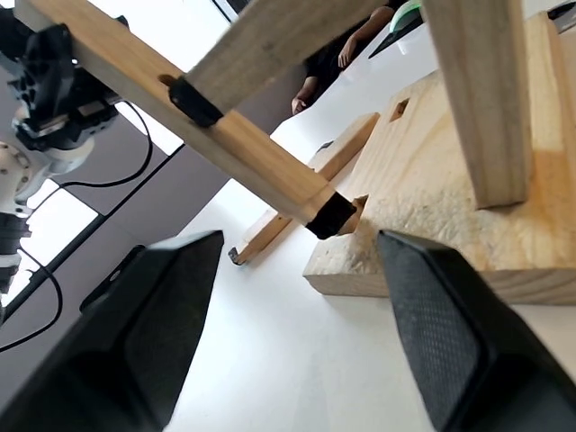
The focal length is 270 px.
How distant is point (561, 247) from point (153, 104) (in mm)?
191

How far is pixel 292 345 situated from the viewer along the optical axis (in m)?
0.18

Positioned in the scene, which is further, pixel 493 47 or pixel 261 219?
pixel 261 219

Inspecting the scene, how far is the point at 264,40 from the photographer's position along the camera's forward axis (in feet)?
0.33

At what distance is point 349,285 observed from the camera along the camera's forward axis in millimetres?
159

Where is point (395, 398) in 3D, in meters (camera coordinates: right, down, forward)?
(0.043, 0.071, 0.115)

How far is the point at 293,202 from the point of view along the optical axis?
6.20 inches

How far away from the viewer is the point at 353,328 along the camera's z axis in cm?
15.3

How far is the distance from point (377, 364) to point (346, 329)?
0.094ft

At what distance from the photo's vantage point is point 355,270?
0.15m

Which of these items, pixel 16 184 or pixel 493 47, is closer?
pixel 493 47

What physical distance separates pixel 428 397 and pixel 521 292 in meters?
0.06

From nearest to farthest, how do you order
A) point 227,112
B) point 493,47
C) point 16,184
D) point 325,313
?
1. point 493,47
2. point 227,112
3. point 325,313
4. point 16,184

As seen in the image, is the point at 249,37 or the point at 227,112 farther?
the point at 227,112

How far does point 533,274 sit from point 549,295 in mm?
13

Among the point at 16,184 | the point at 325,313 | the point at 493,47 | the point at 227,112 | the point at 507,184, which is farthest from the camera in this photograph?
the point at 16,184

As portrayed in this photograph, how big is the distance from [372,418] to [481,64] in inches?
5.24

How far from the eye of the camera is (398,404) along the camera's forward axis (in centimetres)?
11.3

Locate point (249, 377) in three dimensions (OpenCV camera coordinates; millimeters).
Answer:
(-29, 99, 183)

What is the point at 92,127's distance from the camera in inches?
9.16

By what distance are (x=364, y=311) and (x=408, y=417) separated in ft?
0.18

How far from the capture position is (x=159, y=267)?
0.215 feet

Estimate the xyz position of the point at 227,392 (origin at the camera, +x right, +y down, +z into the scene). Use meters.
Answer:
(-0.045, 0.113, 0.188)
